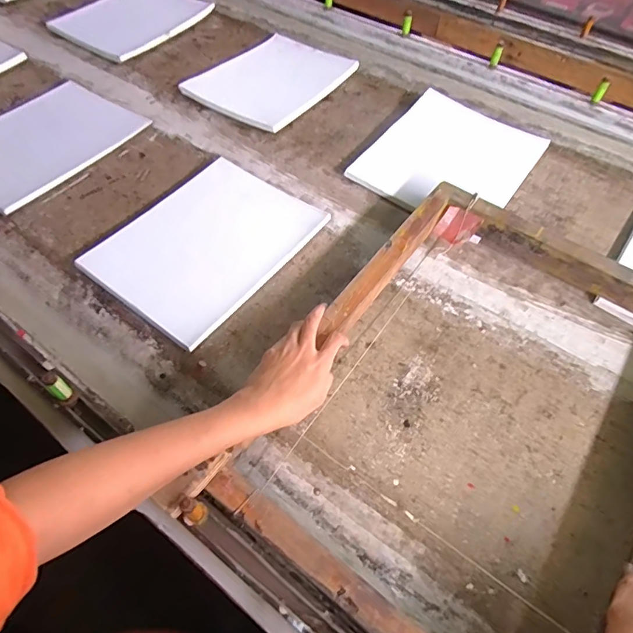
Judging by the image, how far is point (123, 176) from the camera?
688 mm

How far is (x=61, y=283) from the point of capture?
22.69 inches

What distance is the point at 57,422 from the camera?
1.521 feet

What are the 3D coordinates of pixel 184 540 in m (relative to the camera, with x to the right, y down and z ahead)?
(-0.128, 0.216, 0.424)

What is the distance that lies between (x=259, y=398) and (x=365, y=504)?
15.2cm

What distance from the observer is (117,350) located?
524 mm

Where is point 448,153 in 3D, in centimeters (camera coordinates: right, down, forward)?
(21.7, -26.9, 72.4)

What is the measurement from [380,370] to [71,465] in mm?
326

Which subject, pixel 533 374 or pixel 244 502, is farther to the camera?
pixel 533 374

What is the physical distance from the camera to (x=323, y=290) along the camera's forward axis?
22.89 inches

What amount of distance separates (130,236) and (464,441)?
496 millimetres

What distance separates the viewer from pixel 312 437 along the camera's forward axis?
1.549 ft

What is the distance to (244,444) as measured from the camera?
17.27 inches

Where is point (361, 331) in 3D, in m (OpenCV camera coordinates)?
(0.056, 0.018, 0.544)

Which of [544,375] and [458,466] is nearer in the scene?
[458,466]

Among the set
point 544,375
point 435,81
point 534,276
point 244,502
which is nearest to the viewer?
point 244,502

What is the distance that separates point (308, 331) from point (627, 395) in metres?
0.374

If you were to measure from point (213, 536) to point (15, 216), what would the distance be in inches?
21.24

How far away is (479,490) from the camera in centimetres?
44.6

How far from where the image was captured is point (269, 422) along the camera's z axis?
40.3cm

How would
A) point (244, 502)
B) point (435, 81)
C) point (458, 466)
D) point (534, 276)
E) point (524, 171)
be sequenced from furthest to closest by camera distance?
1. point (435, 81)
2. point (524, 171)
3. point (534, 276)
4. point (458, 466)
5. point (244, 502)

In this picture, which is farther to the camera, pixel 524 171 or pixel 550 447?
pixel 524 171

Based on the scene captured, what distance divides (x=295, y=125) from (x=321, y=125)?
0.046 metres
